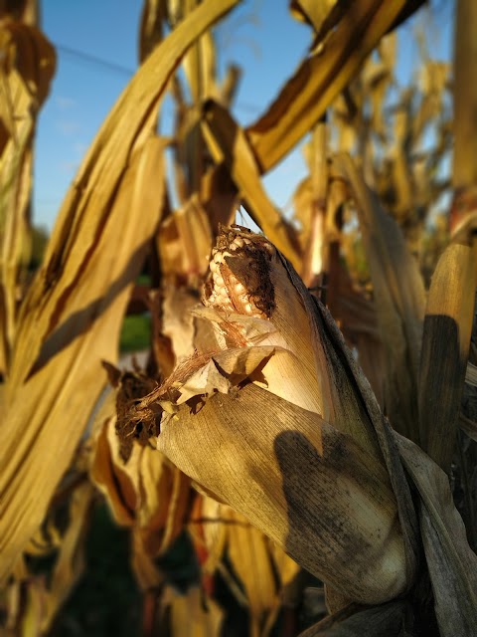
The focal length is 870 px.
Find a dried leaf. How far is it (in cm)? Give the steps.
Location: (393, 301)
Endpoints: (349, 157), (416, 438)
Apparent size = √((416 − 349)² + (438 − 157)²) = 289 px
Physical size ≈ 26.0 cm
Depth = focal length × physical size / apparent size = 870 × 26.0 / 289 = 78.3 cm
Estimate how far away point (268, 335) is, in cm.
58.6
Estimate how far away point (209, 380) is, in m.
0.571
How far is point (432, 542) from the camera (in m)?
0.573
